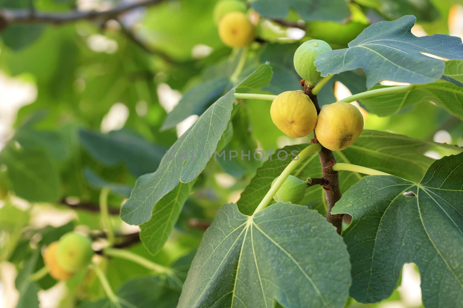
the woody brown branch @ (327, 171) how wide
13 mm
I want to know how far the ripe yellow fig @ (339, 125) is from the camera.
476 mm
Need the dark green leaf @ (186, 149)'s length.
181 mm
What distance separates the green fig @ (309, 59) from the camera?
492 mm
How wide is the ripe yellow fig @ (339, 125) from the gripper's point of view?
39 mm
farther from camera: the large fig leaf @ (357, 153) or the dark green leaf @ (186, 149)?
the large fig leaf
